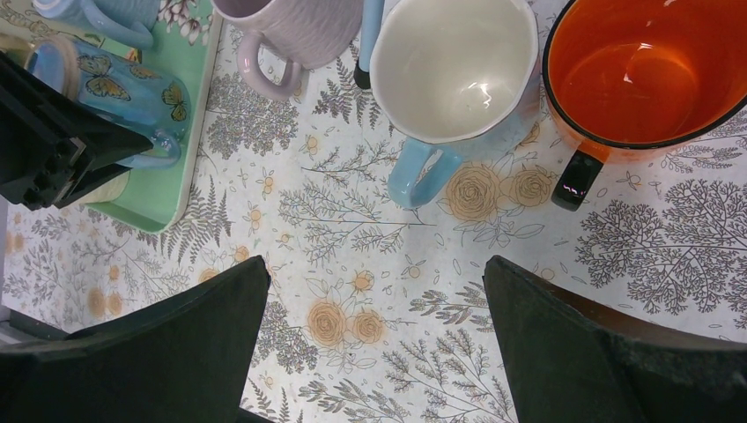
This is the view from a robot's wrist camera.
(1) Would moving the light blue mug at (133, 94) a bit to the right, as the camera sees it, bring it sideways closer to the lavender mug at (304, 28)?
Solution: Yes.
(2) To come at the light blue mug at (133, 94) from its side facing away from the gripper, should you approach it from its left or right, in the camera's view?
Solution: Left.
